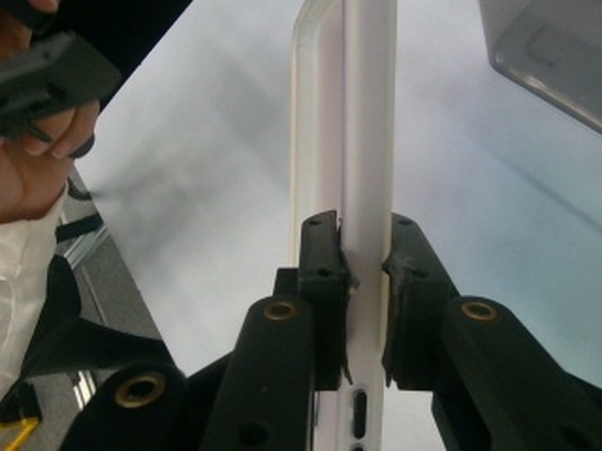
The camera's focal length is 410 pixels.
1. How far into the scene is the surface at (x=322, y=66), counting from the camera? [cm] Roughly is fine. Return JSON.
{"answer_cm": 18}
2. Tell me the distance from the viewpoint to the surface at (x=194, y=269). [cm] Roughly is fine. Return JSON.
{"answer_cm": 33}
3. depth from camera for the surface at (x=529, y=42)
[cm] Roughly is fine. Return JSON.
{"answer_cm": 24}
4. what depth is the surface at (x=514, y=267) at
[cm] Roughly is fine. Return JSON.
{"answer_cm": 22}
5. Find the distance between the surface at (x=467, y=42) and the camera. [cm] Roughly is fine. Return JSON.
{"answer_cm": 26}
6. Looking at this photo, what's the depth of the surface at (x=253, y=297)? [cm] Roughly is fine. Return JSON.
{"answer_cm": 30}
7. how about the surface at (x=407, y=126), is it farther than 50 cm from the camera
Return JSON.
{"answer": false}
